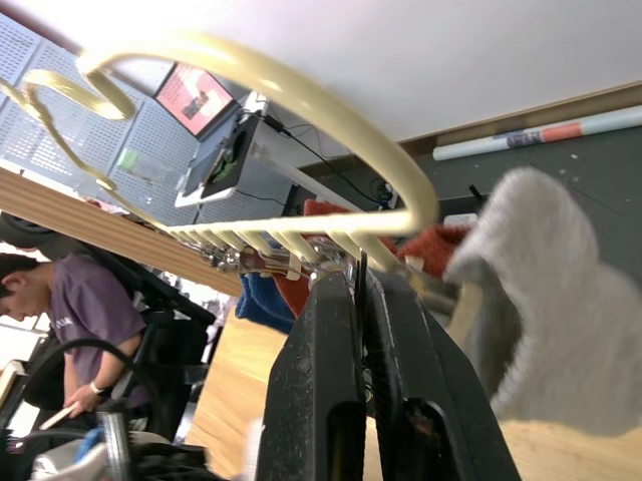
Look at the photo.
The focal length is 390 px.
Taking depth into account, the point at (567,101) and the point at (364,269) are 1199 mm apart.
The distance from the camera to the point at (409,357) comes out to 65 mm.
The actual distance between the point at (19,63) and the point at (197,135) is close to 605 mm.
The image puts the point at (567,101) at a depth of 1033 mm.
